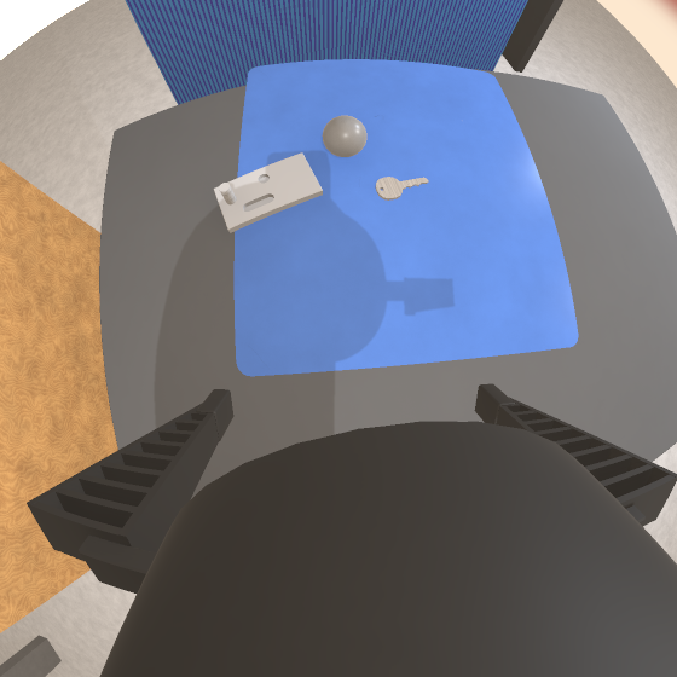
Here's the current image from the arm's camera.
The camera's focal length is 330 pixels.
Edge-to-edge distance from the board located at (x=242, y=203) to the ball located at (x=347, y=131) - 0.022 metres
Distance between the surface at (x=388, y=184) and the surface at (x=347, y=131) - 0.065 metres
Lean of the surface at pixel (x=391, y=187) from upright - 90 degrees
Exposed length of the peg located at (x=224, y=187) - 0.024 metres
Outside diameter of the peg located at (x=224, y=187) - 0.010 metres
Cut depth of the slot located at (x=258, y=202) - 0.006 metres
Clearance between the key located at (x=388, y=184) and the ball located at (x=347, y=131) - 0.033 metres
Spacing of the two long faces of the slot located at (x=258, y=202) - 0.010 metres
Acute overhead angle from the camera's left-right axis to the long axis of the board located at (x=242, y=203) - 24 degrees
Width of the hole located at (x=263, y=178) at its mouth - 0.011 metres
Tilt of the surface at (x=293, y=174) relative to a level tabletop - 0 degrees
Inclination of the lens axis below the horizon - 83 degrees
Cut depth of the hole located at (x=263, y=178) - 0.005 metres
